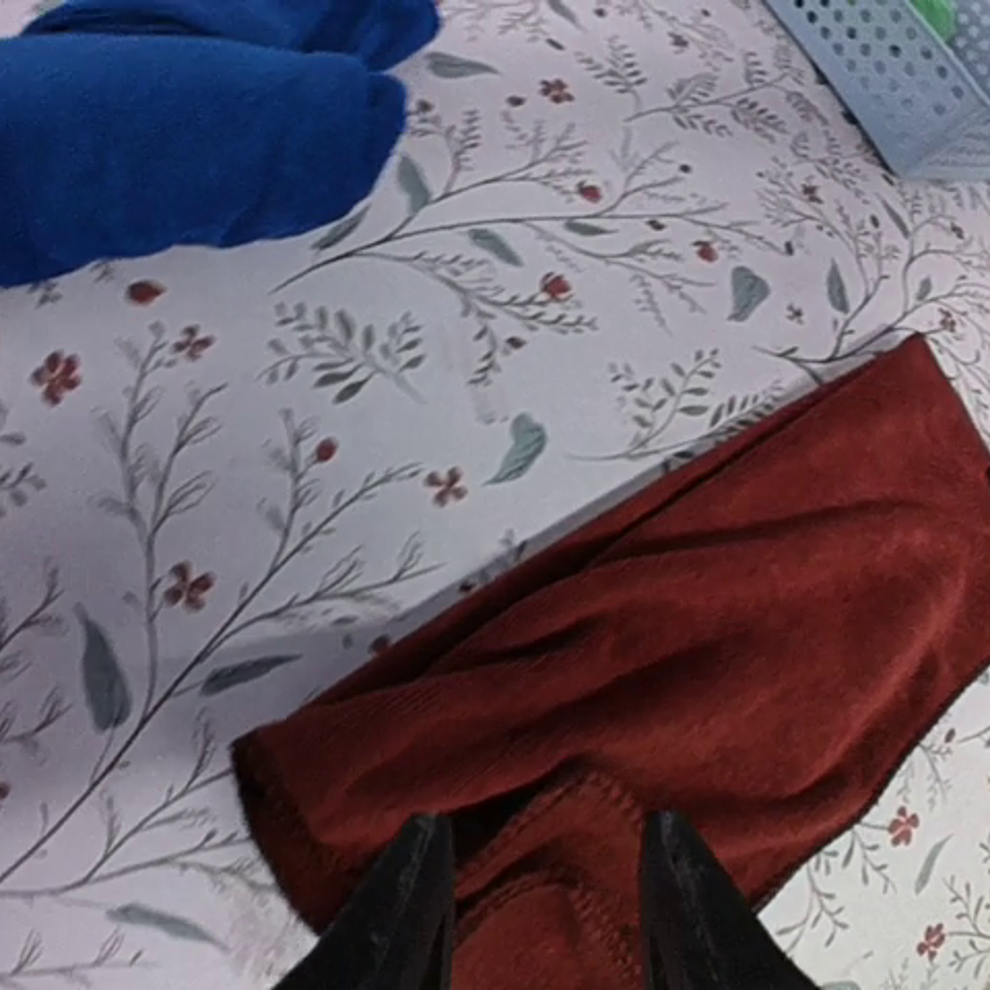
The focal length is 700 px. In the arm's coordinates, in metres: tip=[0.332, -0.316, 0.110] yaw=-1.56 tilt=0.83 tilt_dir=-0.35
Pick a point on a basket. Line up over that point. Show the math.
Basket: pixel (966, 108)
Where the gripper would land: (430, 785)
Offset right in the picture ≈ 0.252 m
Offset up in the picture ≈ 0.306 m
Picture right, in the arm's axes = (cos(yaw), sin(yaw)) = (cos(-1.56), sin(-1.56)) = (0.011, -1.000)
Picture up, in the arm's axes = (-sin(yaw), cos(yaw)) = (1.000, 0.011)
Move = offset right × picture right + offset up × picture up = 0.252 × (0.011, -1.000) + 0.306 × (1.000, 0.011) = (0.309, -0.249) m
New position = tip + move = (0.332, -0.316) + (0.309, -0.249) = (0.641, -0.565) m
Distance to move = √(0.309² + (-0.249)²) = 0.397 m
Already lined up (within 0.02 m)? 0.397 ≥ 0.02, so no
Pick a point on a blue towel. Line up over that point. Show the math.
Blue towel: pixel (89, 145)
Where the gripper would land: (430, 785)
Offset right in the picture ≈ -0.113 m
Offset up in the picture ≈ 0.155 m
Picture right, in the arm's axes = (cos(yaw), sin(yaw)) = (cos(-1.56), sin(-1.56)) = (0.011, -1.000)
Picture up, in the arm's axes = (-sin(yaw), cos(yaw)) = (1.000, 0.011)
Move = offset right × picture right + offset up × picture up = -0.113 × (0.011, -1.000) + 0.155 × (1.000, 0.011) = (0.154, 0.115) m
New position = tip + move = (0.332, -0.316) + (0.154, 0.115) = (0.486, -0.201) m
Distance to move = √(0.154² + 0.115²) = 0.192 m
Already lined up (within 0.02 m)? 0.192 ≥ 0.02, so no
